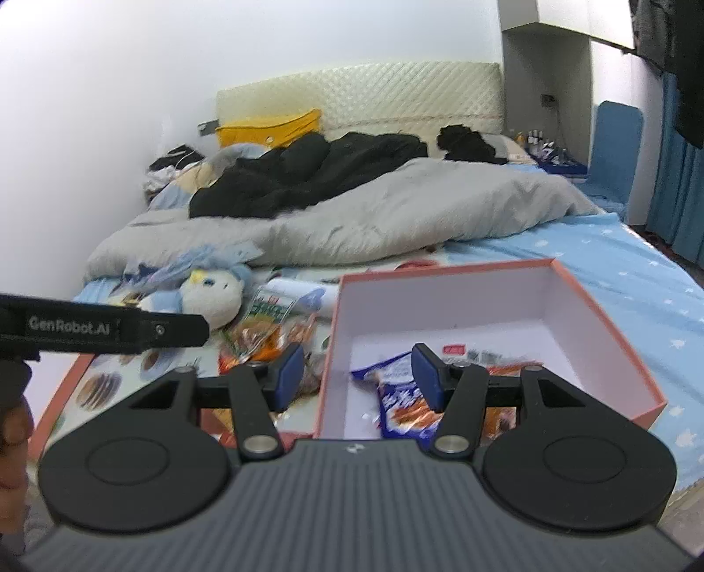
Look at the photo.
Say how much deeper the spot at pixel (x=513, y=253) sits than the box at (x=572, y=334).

28.0 cm

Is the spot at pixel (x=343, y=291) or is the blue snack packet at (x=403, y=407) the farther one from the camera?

the spot at pixel (x=343, y=291)

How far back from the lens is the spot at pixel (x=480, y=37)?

155.6 cm

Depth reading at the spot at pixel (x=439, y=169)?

91.8 cm

